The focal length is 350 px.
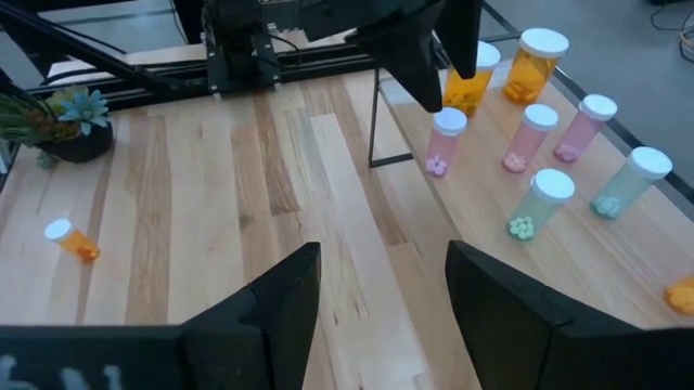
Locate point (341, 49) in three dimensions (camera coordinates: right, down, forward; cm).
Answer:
(-2.2, -29.0, 68.8)

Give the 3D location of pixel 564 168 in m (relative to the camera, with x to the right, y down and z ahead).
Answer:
(0.202, -0.027, 0.332)

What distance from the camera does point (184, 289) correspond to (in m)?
0.409

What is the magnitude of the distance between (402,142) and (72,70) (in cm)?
61.9

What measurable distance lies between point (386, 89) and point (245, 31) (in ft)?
0.975

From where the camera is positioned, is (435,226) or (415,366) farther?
(435,226)

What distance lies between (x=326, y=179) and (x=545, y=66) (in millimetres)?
301

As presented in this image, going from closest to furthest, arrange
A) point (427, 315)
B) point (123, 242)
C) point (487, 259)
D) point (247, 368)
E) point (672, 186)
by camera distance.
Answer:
point (247, 368), point (487, 259), point (427, 315), point (123, 242), point (672, 186)

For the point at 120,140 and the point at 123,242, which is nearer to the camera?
the point at 123,242

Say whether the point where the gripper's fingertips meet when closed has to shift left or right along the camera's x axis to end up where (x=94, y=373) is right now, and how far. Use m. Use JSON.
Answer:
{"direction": "left", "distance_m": 0.036}

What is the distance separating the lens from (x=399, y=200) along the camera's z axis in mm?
489

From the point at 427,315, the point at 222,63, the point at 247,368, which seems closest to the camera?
the point at 247,368

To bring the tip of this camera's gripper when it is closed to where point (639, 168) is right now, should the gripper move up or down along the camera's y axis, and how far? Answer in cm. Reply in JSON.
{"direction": "up", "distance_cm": 4.0}

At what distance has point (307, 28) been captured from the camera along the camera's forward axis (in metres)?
0.193

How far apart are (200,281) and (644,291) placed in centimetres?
42.9

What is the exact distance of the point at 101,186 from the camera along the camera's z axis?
0.500 metres

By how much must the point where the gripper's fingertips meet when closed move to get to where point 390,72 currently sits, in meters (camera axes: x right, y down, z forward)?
(0.016, -0.103, 0.129)

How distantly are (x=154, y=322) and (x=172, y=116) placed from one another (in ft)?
1.164

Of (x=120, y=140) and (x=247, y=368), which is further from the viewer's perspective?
(x=120, y=140)

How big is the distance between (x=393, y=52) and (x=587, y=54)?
264.9cm

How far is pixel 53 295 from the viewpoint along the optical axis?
0.403 metres

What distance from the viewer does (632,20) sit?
250.8 centimetres

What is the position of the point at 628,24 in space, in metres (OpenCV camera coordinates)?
(1.962, -1.230, 2.477)

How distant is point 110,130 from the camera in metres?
0.523

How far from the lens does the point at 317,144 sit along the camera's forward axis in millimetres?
554

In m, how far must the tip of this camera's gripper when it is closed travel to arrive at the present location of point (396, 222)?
0.362

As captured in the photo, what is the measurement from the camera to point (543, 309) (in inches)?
2.52
